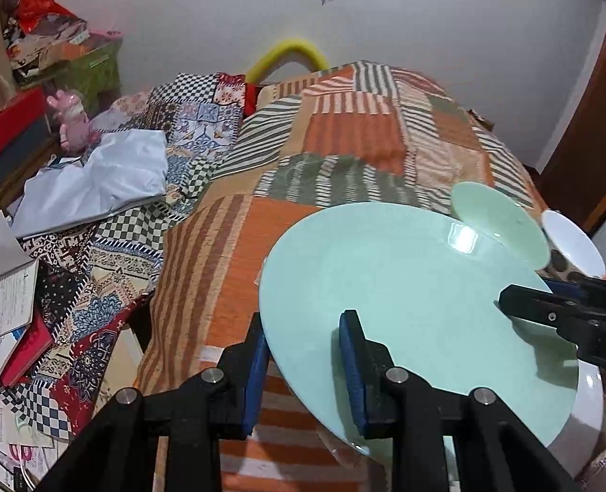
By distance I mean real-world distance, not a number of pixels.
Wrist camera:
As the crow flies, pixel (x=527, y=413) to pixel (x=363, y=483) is 11 cm.
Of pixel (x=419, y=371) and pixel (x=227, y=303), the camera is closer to pixel (x=419, y=371).
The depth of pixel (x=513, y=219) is 31 cm.
